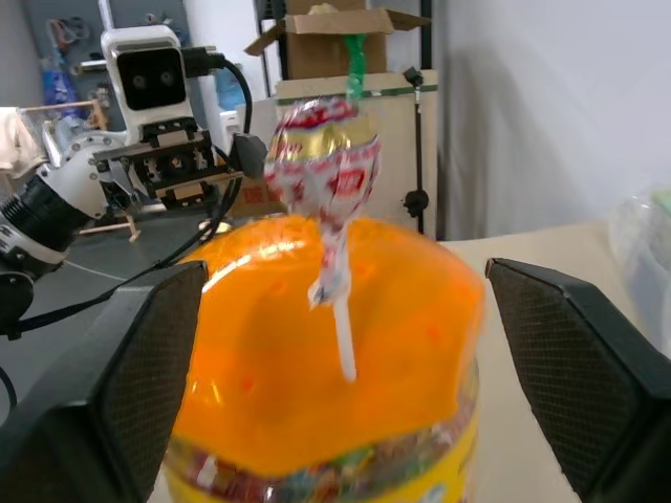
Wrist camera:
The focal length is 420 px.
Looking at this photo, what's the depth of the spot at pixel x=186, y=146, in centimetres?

27.1 centimetres

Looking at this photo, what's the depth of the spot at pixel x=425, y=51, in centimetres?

117.9 centimetres

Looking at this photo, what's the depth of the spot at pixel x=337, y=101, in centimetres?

8.9 centimetres

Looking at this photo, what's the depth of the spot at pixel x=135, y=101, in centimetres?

26.0 centimetres

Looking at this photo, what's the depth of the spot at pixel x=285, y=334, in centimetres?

11.6 centimetres

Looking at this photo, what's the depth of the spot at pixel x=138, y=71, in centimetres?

25.2 centimetres

